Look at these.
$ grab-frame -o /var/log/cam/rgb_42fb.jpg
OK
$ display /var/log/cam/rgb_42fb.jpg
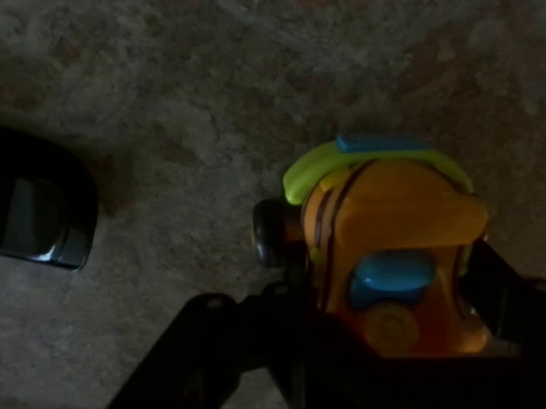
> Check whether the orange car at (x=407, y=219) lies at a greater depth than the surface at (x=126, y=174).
No.
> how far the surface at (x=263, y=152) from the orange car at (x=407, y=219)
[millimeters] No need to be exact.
71
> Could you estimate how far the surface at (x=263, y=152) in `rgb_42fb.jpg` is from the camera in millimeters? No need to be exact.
175
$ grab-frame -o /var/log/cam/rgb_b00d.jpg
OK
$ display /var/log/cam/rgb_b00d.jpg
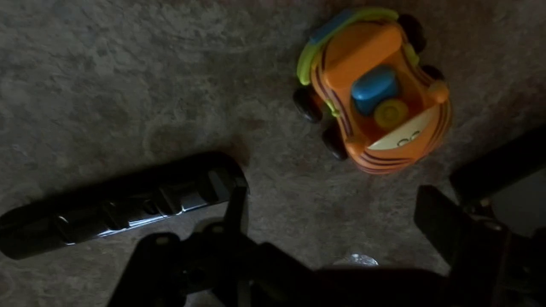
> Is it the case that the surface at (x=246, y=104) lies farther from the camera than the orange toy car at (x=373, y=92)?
Yes.
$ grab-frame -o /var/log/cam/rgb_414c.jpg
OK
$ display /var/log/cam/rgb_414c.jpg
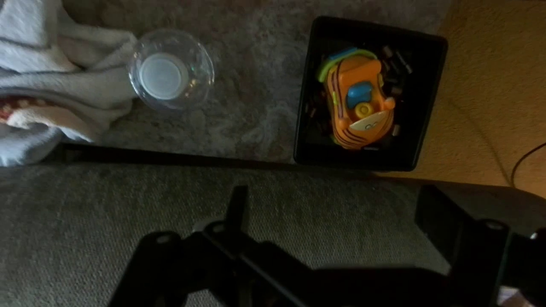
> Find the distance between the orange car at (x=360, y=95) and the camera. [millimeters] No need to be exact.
361
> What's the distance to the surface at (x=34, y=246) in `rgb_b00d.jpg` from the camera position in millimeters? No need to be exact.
255
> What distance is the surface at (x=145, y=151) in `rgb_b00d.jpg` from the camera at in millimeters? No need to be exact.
260
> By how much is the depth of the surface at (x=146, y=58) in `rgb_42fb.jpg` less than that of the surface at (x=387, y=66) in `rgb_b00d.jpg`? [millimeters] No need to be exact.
28
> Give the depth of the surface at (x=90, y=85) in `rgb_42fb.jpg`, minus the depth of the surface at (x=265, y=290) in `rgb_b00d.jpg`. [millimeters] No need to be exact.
75
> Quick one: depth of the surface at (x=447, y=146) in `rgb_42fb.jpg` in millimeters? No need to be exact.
182
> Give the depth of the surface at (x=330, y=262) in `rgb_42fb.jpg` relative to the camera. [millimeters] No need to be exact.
135
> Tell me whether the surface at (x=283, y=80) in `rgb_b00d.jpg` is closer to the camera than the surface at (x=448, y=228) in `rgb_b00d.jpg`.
No.
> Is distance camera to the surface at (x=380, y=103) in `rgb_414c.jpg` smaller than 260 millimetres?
No.
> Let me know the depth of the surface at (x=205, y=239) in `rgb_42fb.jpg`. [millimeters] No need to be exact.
189
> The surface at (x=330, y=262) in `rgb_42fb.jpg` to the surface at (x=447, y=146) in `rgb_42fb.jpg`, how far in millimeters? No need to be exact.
88
